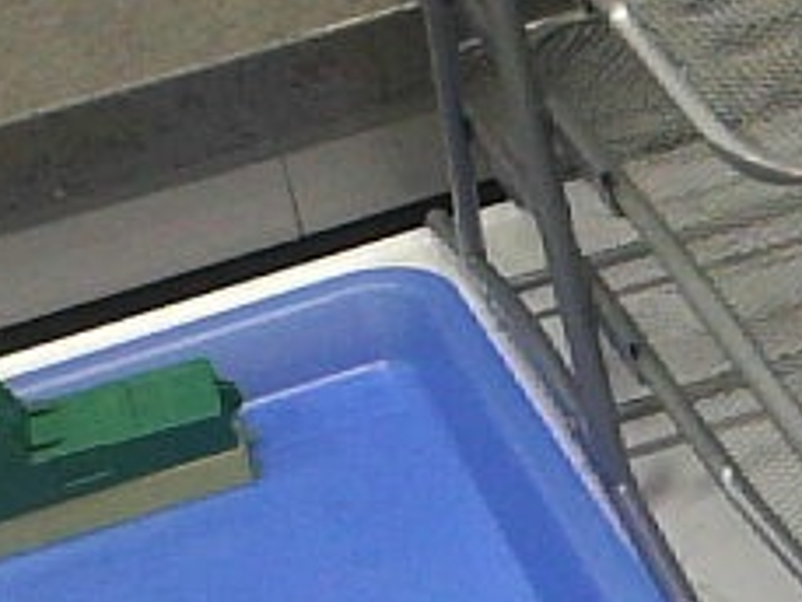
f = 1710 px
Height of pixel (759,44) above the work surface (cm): 15.2
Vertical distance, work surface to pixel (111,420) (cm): 3.2
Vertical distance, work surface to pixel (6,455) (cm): 3.8
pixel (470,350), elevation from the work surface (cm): 2.6
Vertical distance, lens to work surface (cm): 33.9
